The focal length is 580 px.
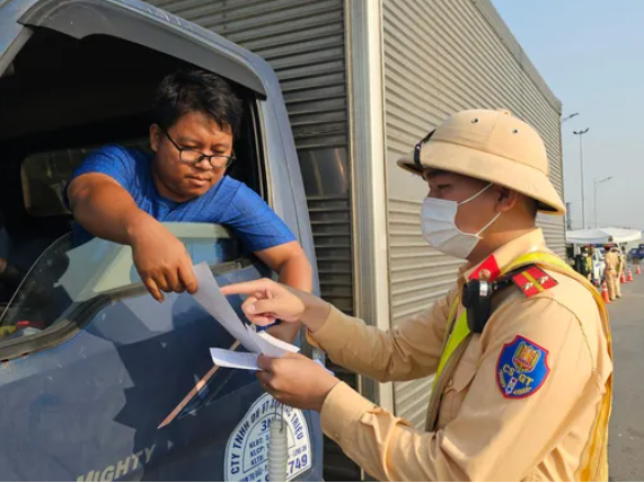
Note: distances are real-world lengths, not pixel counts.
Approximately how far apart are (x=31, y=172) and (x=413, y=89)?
2.17 m

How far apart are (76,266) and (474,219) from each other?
3.56 ft

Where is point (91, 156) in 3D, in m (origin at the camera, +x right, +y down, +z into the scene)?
(-0.72, -0.27, 1.80)

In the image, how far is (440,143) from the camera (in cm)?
152

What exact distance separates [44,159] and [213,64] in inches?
68.0

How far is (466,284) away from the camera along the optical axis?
1.38 meters

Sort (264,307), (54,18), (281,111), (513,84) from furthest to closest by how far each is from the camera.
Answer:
(513,84) → (281,111) → (264,307) → (54,18)

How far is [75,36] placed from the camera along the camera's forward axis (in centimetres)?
145

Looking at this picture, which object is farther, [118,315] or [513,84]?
[513,84]

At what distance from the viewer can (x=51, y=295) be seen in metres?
1.52

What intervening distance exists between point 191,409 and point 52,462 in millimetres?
411

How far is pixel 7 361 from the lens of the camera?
1.17 metres

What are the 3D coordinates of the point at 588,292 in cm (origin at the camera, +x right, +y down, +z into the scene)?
(60, 11, 132)

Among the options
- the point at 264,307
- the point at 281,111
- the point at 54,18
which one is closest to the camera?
the point at 54,18

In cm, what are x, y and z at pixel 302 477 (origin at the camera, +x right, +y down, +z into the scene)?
(-6, 76, 188)

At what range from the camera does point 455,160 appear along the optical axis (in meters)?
1.47

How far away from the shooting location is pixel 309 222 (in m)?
2.36

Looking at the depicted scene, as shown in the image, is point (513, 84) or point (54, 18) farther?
point (513, 84)

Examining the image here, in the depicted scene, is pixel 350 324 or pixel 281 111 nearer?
pixel 350 324

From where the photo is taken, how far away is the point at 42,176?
3.25 m

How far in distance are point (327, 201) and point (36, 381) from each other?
1516 millimetres

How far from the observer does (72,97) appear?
8.86ft

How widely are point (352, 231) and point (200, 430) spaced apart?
44.7 inches
